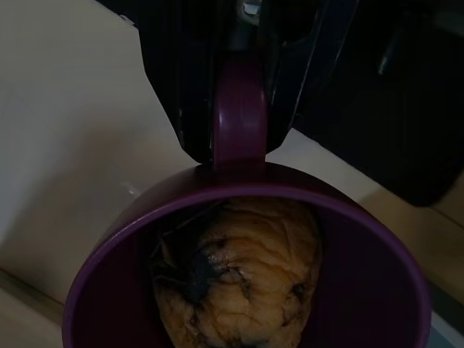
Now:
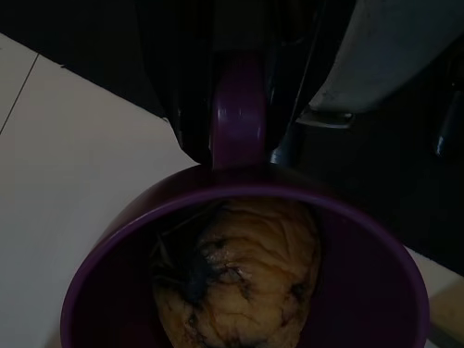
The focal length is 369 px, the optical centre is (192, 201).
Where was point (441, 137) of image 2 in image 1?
[385, 57]
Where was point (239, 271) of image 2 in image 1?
moved
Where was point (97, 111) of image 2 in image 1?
[50, 1]
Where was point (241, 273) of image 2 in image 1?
moved
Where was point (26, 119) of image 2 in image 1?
out of view
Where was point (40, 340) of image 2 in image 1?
out of view
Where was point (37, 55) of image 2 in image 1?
out of view
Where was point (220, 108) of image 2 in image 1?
on the gripper
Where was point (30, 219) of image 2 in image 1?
out of view
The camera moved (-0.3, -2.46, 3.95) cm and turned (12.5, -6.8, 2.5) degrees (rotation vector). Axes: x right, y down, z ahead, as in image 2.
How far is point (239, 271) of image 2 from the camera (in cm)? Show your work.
Same point in image 1: it moved, so can't triangulate
Depth ≈ 13.5 cm
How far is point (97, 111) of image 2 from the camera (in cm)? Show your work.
Same point in image 1: (50, 1)
Lens distortion: small
With the camera's turn undone = (50, 1) rotated by (-12.5, 6.8, -2.5) degrees = (102, 105)
Disparity in y = 105 - 111 = -6 px, too small to triangulate
Depth ≈ 69.8 cm
